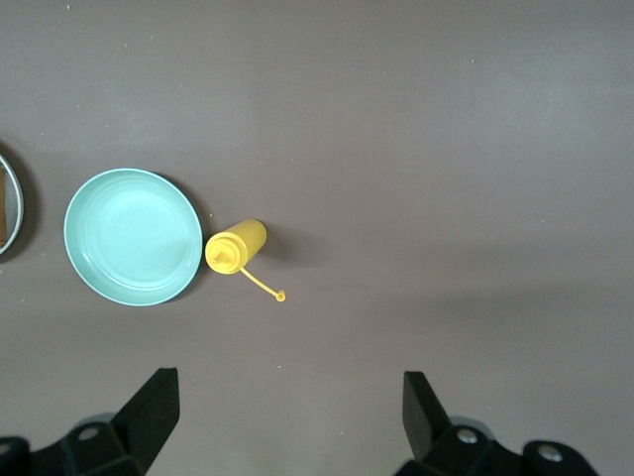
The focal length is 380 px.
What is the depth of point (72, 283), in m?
0.582
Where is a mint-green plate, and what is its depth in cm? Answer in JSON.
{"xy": [133, 233], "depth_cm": 55.8}
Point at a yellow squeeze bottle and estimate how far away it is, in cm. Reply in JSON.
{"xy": [232, 247], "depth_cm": 40.8}
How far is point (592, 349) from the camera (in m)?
0.578
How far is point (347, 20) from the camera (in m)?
0.502
